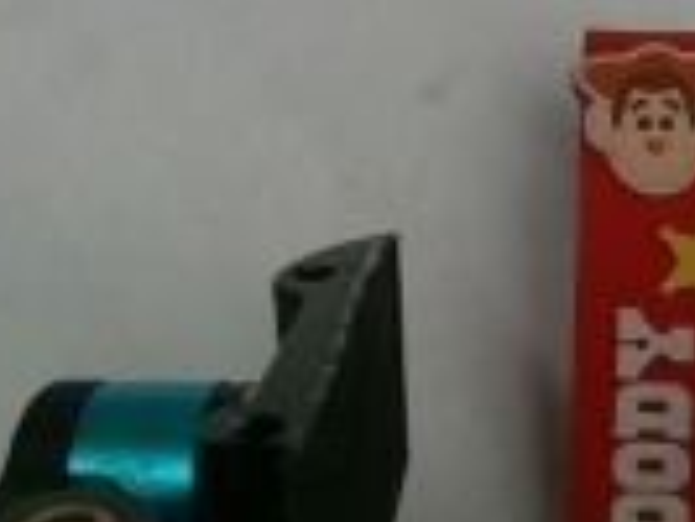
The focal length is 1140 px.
Q1. In this picture, how far from the camera is pixel 342,300?
A1. Depth: 8.6cm.

Q2. Let me know the depth of pixel 535,190.
A2. Close to 13.2cm.

Q3. Tell me whether the red keychain strap @ 661,414 is closer to the camera than pixel 352,488.
A3. No.

Q4. Is pixel 143,420 farther from the camera than pixel 441,394?
A4. No.

Q5. Could you work out the distance between the red keychain strap @ 661,414 and pixel 472,488?
A5. Roughly 2.3cm in a straight line.

Q6. Quick one: depth of pixel 472,488?
A6. That's 12.1cm.

Q7. distance camera pixel 263,107
A7. I'd estimate 14.0cm.

Q8. What is the Euclidean distance between pixel 535,190 and pixel 263,107?
A8. That's roughly 3.4cm.

